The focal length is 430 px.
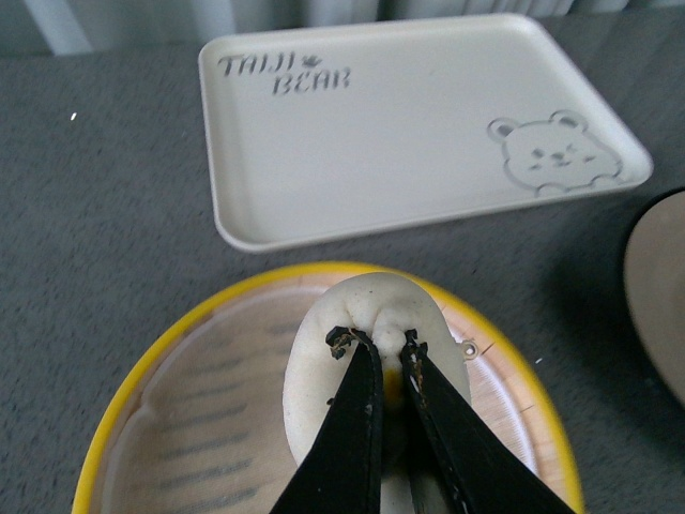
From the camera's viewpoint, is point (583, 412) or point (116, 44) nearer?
point (583, 412)

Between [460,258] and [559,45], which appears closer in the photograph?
[460,258]

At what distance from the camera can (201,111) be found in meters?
0.40

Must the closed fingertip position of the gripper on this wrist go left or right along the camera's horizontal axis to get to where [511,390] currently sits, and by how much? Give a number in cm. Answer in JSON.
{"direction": "right", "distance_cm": 8.0}

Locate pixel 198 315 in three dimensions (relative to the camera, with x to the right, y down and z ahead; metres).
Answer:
(-0.074, 0.027, 0.220)

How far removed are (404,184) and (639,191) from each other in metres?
0.21

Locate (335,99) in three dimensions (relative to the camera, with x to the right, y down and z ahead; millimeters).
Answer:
(-7, -164, 424)

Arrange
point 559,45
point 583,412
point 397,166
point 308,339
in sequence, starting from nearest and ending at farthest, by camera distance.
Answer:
point 308,339 → point 583,412 → point 397,166 → point 559,45

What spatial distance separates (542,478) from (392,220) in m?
0.20

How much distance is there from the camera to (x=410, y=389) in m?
0.08

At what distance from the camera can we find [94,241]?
31.4 cm

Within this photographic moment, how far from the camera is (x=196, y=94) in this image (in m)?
0.41

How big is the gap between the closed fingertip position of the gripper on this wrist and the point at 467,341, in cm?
15.2

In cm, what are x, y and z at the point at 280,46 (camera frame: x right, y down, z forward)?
(-6.7, -23.7, 46.4)

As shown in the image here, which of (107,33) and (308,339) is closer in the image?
(308,339)

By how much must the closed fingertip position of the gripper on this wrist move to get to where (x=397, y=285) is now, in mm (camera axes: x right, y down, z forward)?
(5, -16, 4)

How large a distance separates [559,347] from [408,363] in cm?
24.7

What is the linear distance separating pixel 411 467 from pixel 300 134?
0.35 metres

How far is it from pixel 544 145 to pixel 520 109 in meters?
0.05

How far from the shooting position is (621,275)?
26.4 centimetres

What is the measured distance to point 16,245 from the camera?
308 mm

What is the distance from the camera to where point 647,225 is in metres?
0.29

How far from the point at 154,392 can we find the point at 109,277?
12.4 cm

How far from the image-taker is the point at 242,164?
363 mm

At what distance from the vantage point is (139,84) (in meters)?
0.41

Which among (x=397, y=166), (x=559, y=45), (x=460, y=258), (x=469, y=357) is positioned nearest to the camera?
(x=469, y=357)

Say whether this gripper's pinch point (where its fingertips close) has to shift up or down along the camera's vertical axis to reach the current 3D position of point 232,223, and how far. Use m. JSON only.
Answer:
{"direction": "up", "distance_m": 0.052}
